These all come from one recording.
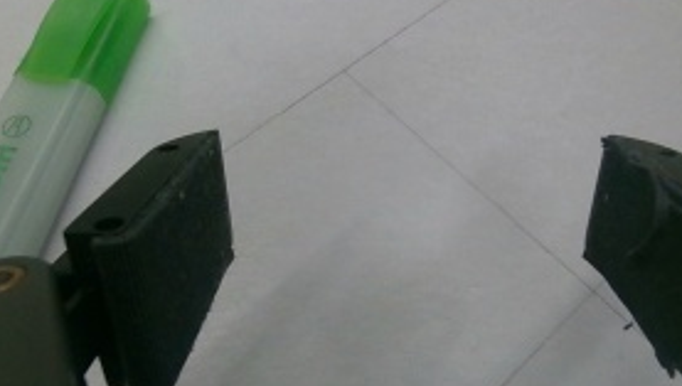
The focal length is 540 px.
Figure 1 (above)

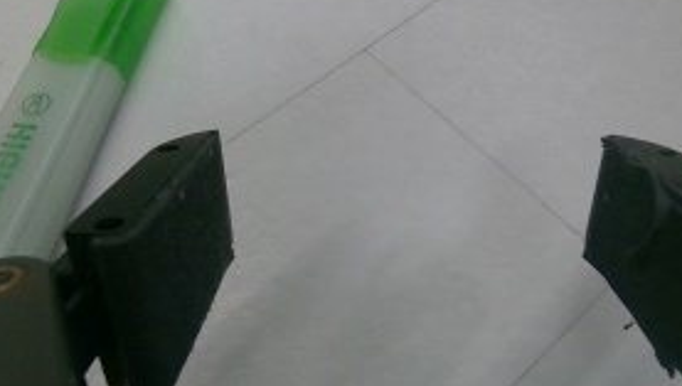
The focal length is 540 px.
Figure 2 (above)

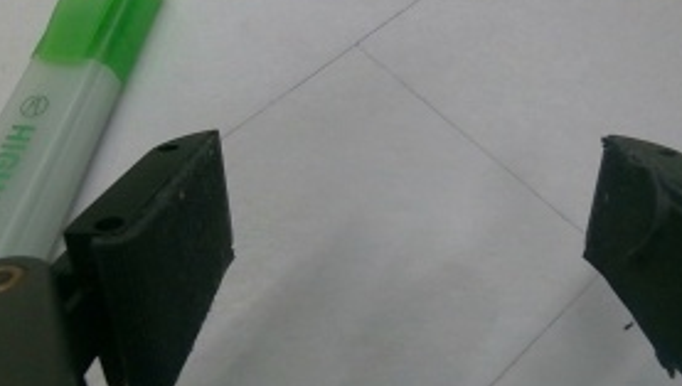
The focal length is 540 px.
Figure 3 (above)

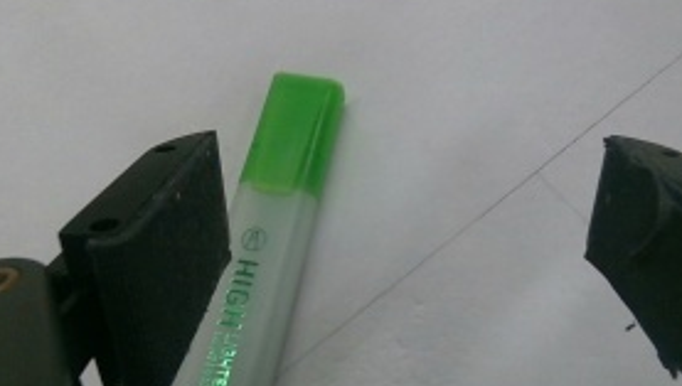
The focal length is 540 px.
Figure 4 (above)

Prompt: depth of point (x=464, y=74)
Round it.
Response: It's about 7 inches away.

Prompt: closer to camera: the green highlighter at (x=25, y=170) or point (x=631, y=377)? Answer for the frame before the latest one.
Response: Point (x=631, y=377).

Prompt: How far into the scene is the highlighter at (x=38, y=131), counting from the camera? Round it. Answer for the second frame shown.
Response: The camera is 5 inches from the highlighter at (x=38, y=131).

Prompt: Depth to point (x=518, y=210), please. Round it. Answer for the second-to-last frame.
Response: Its depth is about 5 inches.

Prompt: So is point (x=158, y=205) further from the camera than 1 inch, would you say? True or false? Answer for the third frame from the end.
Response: True

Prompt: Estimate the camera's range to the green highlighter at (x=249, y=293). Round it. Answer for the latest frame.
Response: It's 6 inches away.

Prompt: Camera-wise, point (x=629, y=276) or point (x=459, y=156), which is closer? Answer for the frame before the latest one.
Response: Point (x=629, y=276) is the nearer one.

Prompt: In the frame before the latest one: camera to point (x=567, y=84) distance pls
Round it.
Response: Looks like 6 inches.

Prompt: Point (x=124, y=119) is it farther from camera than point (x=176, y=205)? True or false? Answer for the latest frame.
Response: True

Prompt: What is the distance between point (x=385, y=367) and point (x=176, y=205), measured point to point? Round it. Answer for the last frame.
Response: roughly 3 inches

